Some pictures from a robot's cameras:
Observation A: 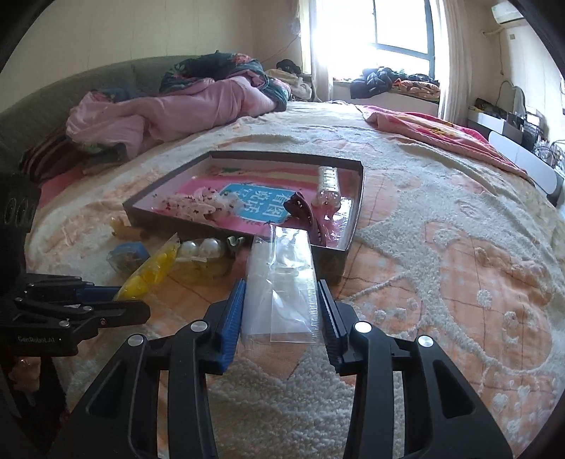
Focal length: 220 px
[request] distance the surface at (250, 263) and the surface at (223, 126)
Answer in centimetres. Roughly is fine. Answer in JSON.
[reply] {"value_cm": 87}
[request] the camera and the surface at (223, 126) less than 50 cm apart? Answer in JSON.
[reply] {"value": false}
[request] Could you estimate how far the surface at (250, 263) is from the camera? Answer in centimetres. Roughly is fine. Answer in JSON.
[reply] {"value_cm": 13}
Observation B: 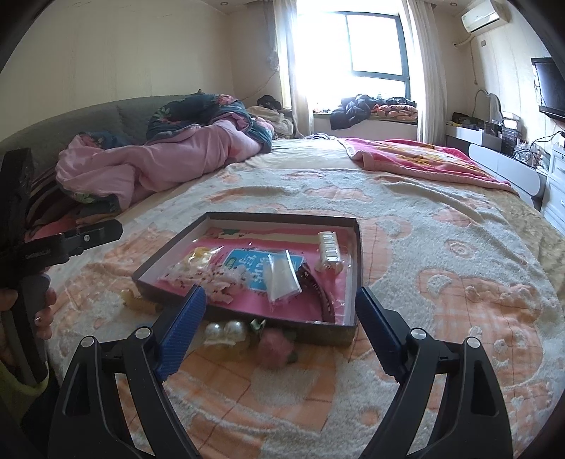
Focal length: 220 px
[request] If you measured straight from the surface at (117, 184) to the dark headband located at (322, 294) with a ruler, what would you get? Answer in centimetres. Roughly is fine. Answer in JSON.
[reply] {"value_cm": 78}
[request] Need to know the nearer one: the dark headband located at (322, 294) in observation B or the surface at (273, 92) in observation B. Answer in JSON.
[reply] {"value": "dark headband located at (322, 294) in observation B"}
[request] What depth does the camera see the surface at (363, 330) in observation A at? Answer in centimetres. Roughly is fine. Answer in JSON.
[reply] {"value_cm": 7}
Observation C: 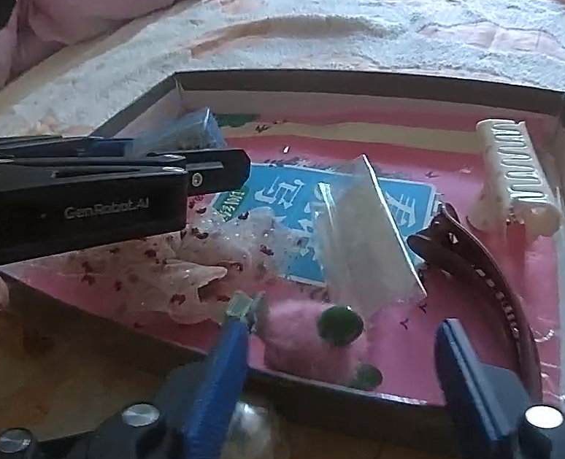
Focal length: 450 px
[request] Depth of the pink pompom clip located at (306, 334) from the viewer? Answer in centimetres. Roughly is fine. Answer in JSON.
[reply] {"value_cm": 14}
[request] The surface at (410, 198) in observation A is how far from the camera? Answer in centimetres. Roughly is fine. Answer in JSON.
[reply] {"value_cm": 29}
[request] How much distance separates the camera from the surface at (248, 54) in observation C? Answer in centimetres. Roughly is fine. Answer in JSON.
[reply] {"value_cm": 46}
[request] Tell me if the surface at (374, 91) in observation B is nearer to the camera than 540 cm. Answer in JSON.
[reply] {"value": true}
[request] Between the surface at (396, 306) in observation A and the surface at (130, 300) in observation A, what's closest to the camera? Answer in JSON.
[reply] {"value": "surface at (130, 300) in observation A"}
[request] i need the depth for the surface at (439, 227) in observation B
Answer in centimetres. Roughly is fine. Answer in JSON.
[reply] {"value_cm": 36}
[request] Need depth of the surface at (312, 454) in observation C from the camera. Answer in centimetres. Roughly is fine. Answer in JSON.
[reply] {"value_cm": 14}
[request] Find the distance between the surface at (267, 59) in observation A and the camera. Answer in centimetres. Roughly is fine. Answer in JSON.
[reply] {"value_cm": 218}
